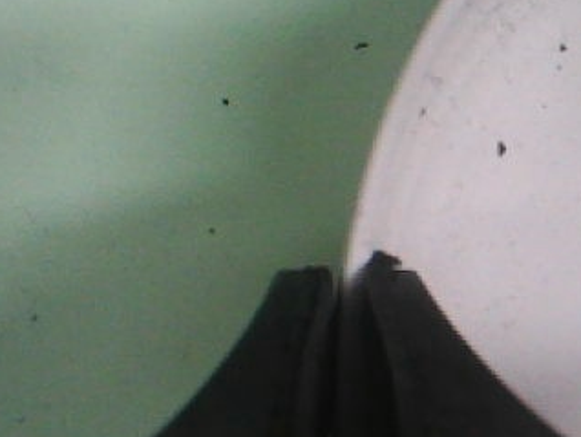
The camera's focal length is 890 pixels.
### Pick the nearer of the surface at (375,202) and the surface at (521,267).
the surface at (375,202)

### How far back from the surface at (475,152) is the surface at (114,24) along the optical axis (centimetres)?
approx. 5.3 centimetres

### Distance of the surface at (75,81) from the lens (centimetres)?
approx. 20.8 centimetres

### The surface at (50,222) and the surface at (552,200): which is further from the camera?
the surface at (50,222)

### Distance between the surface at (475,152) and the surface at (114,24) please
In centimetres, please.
approx. 9.9 centimetres

